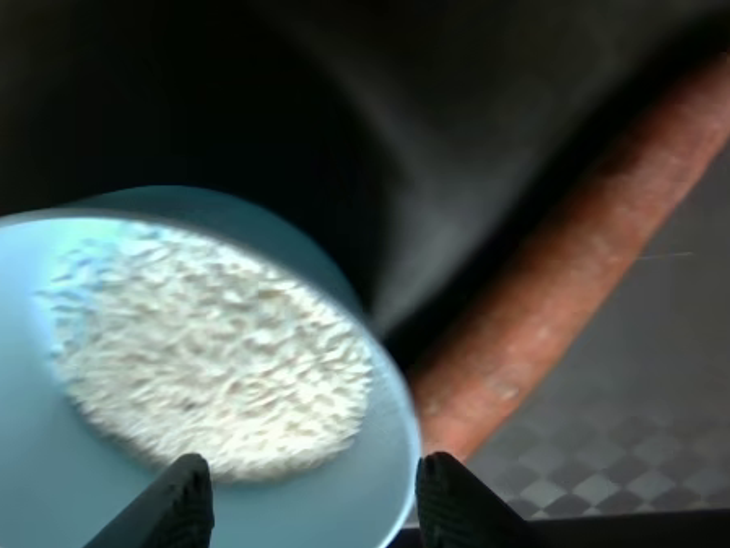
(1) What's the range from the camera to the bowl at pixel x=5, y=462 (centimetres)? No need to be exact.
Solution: Roughly 14 cm.
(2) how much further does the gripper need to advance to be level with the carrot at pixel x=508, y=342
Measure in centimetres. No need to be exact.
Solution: Roughly 4 cm.
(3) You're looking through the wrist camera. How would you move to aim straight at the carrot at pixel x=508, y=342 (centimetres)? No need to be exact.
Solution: 5 cm to the right, then 1 cm up.
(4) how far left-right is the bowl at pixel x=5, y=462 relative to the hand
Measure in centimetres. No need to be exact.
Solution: 8 cm to the left.
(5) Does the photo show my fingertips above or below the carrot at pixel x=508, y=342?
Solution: Below.
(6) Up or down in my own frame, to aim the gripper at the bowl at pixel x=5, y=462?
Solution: Down.
